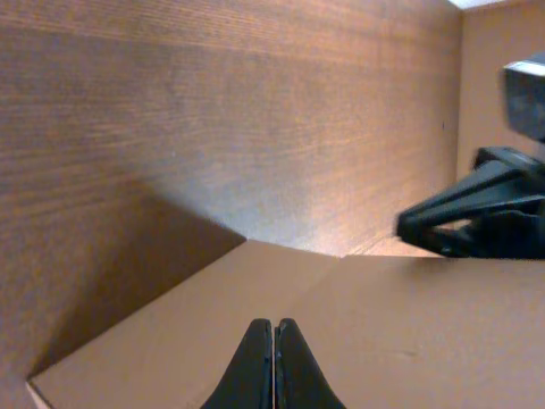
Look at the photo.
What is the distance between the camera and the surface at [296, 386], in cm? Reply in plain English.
In camera coordinates, the surface at [296, 386] has a depth of 6.1 cm.

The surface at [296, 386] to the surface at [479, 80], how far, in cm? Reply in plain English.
Between the surface at [296, 386] and the surface at [479, 80], the distance is 95.6 cm.

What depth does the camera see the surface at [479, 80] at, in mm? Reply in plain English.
Measured from the camera, the surface at [479, 80] is 831 mm away.

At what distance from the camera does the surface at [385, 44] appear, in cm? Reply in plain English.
The camera is separated from the surface at [385, 44] by 51.4 cm.

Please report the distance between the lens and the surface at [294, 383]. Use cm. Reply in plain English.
The surface at [294, 383] appears at a camera distance of 6.3 cm.

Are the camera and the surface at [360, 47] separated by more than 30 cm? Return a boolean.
True

